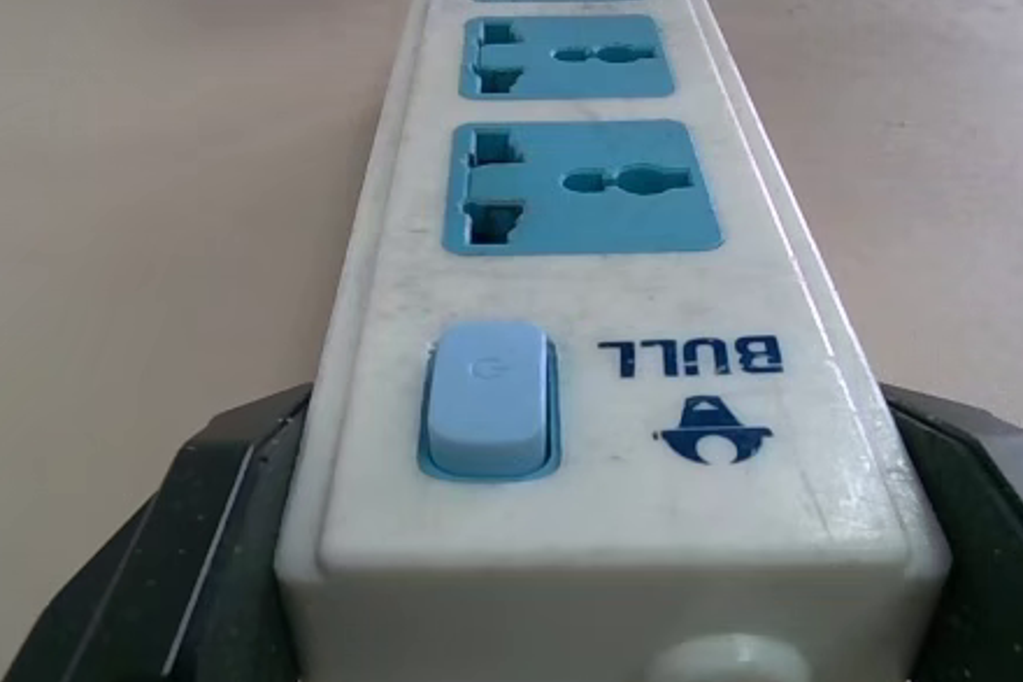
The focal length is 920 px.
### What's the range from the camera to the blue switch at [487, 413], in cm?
~8cm

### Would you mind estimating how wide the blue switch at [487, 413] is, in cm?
~1cm

